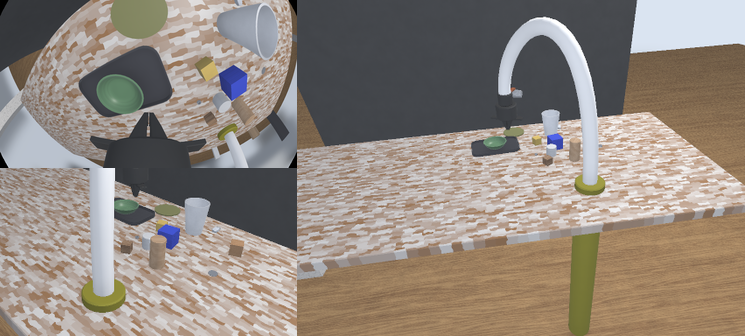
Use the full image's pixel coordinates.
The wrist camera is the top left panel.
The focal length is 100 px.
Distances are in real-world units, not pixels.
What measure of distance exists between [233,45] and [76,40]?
30.0 cm

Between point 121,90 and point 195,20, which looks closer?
point 195,20

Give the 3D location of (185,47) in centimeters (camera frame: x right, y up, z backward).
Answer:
(6.1, 6.0, -15.2)

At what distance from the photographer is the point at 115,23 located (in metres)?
0.131

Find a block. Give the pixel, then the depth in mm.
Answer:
(206, 68), 140 mm

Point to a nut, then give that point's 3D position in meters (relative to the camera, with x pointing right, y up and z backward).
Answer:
[198,102], at (0.111, -0.042, -0.204)

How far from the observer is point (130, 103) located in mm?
198

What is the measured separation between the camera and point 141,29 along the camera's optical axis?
137 mm

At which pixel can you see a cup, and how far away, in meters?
[242, 33], 0.071 meters

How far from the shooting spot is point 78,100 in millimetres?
220

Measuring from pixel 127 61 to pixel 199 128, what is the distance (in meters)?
0.281

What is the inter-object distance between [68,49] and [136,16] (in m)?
0.149

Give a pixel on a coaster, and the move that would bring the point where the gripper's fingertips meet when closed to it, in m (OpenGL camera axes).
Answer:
[138,17], offset (-0.015, 0.137, -0.002)

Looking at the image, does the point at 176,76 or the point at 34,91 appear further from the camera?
the point at 34,91

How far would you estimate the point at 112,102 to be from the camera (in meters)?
0.196

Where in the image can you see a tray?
(137, 69)

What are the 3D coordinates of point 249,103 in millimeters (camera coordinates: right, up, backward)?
(341, -66, -217)

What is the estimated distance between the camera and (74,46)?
15.1 centimetres

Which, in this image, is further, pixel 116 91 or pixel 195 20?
pixel 116 91

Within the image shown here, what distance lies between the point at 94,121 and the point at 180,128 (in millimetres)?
254

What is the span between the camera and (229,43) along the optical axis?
5.48 inches

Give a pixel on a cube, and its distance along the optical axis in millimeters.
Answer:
(233, 82), 134 millimeters

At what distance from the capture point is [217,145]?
36.0cm
